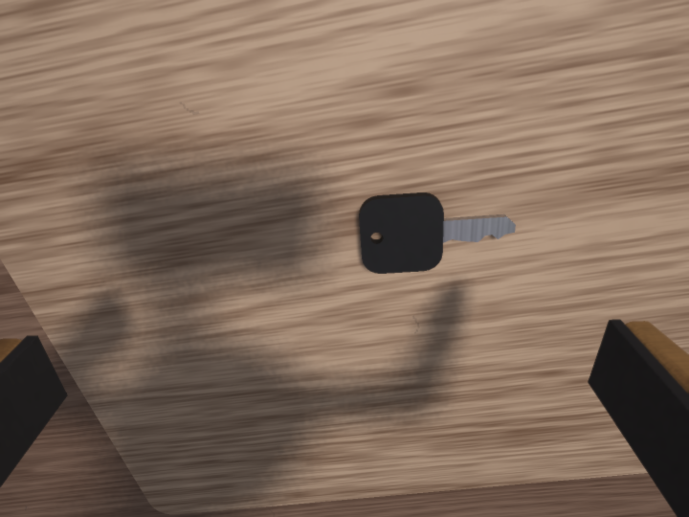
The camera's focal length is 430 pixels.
Please identify which of the surface at (89, 60) and the surface at (464, 397) is nearest the camera.
surface at (89, 60)

Report the depth value at the key located at (416, 232). Measure in millimetres. No need to be exact. Digits only.
135

How far is the surface at (141, 58) from where the picture was taken, in millimetres? No need to be exact. Digits only.
117

